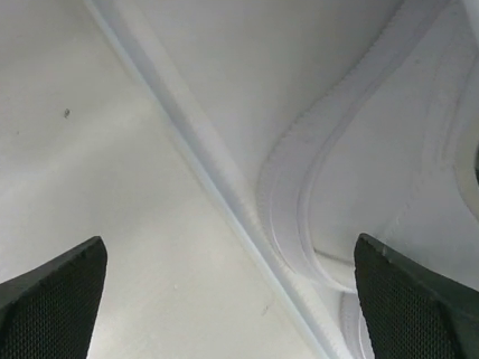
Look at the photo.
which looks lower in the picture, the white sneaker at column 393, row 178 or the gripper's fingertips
The gripper's fingertips
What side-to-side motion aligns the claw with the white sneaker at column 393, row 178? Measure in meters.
0.055 meters right
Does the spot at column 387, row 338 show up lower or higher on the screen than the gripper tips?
Lower
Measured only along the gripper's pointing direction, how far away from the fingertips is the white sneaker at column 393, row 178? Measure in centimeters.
Around 1.4 centimeters
